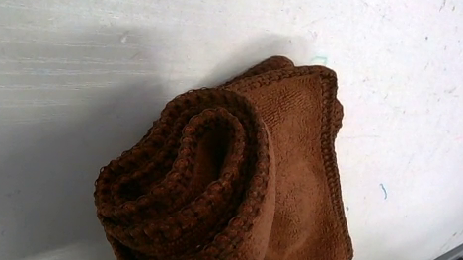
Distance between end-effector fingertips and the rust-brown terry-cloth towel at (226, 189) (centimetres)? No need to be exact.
5 cm
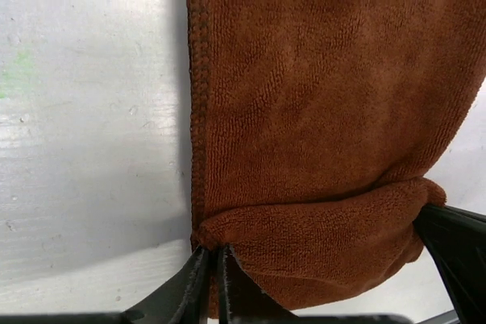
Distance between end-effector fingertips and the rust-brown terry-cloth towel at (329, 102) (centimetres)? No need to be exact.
9 cm
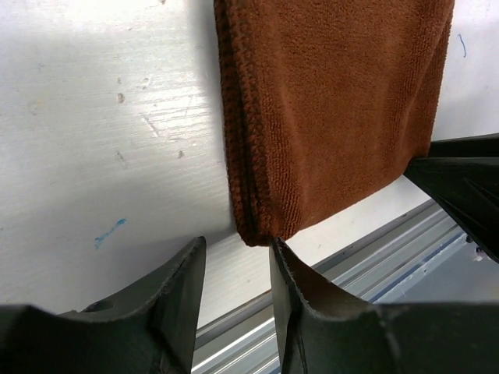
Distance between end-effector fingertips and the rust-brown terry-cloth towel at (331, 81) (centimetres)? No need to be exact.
9 cm
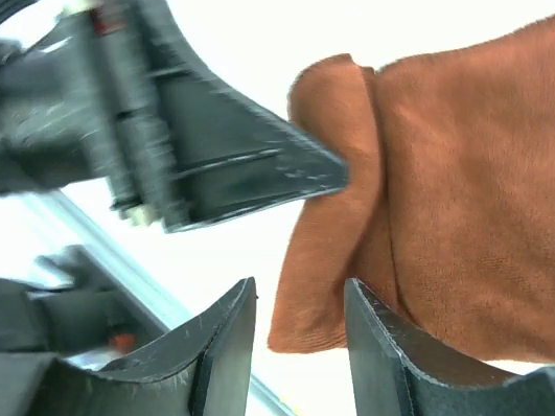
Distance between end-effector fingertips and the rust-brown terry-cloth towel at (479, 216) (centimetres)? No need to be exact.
10 cm
